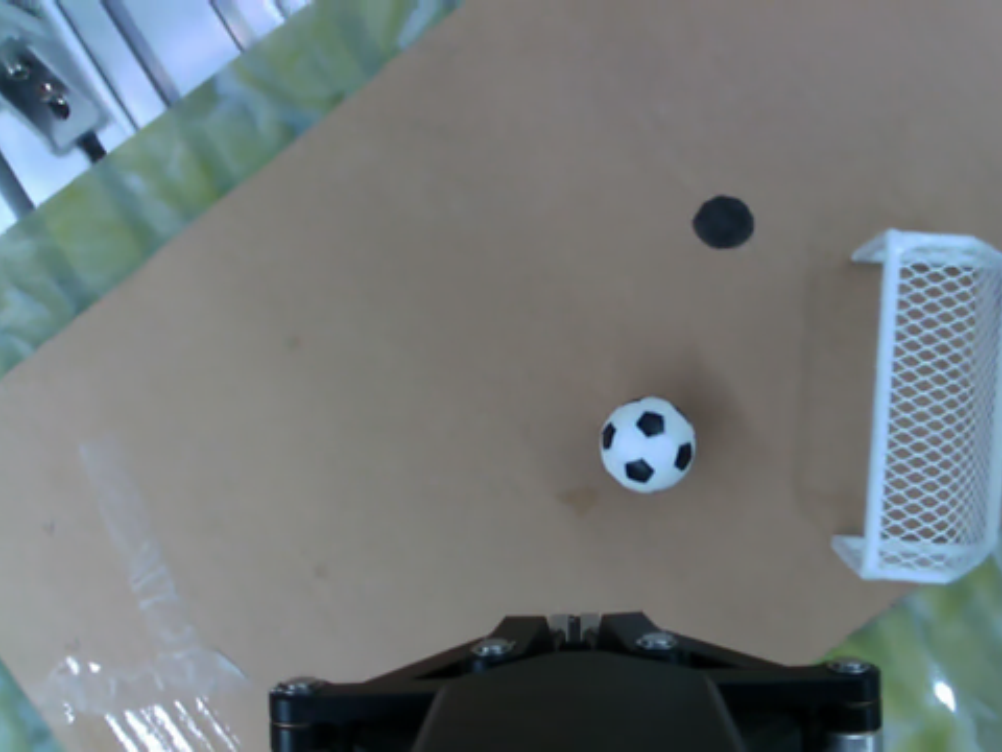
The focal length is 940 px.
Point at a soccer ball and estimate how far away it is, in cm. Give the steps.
Position in the image: (646, 431)
Opposite edges: (648, 397), (648, 491)
Size in pixels = 491 - 397 = 94 px
Real size ≈ 3.4 cm
Distance = focal length · real size / size in pixels = 940 · 3.4 / 94 = 34.0 cm
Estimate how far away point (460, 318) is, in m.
0.380
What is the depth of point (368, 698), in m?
0.125
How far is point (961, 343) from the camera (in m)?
0.356
